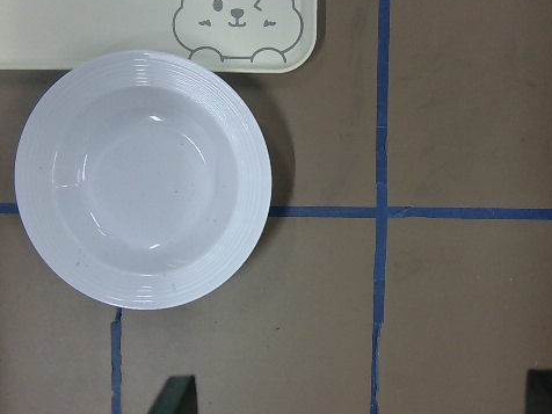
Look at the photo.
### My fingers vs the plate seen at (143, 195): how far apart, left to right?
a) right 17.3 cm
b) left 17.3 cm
b)

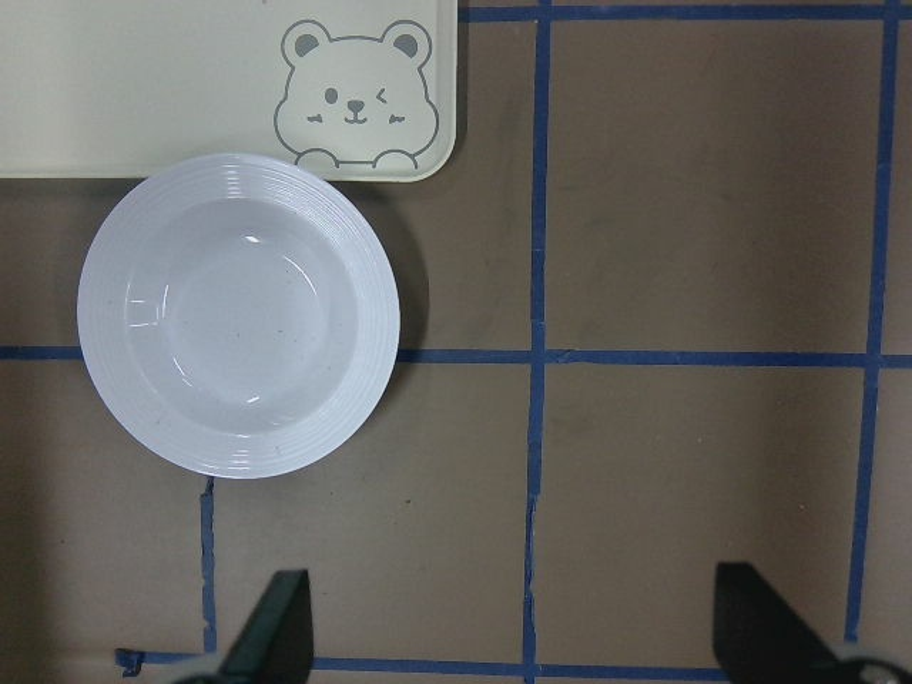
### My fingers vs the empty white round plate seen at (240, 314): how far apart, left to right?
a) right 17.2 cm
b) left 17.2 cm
b)

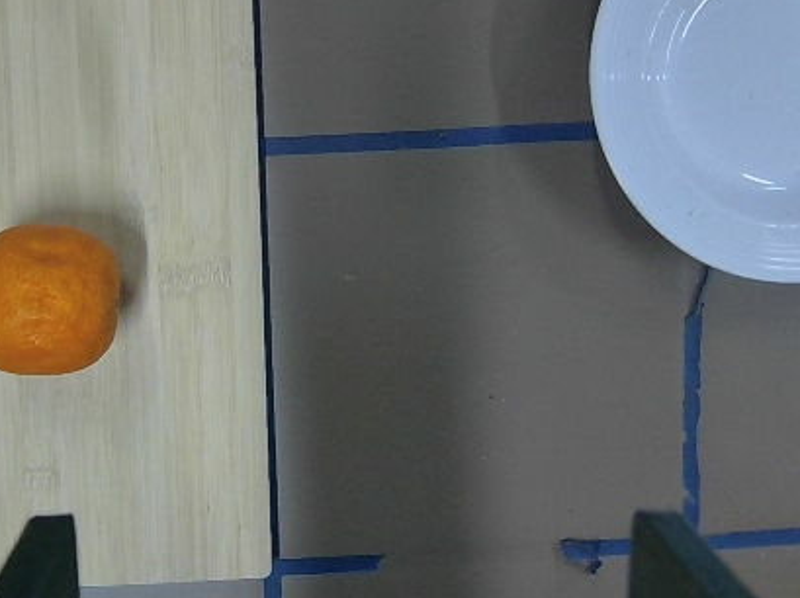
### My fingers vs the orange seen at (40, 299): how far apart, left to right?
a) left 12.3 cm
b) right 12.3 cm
a)

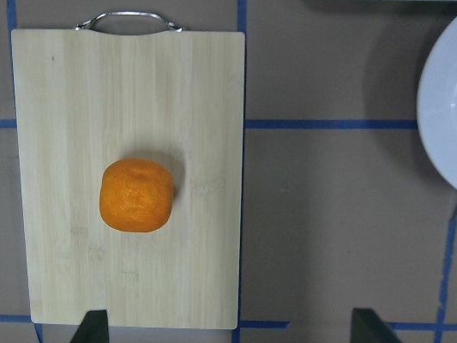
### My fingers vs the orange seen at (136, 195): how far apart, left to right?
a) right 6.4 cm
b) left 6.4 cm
b)

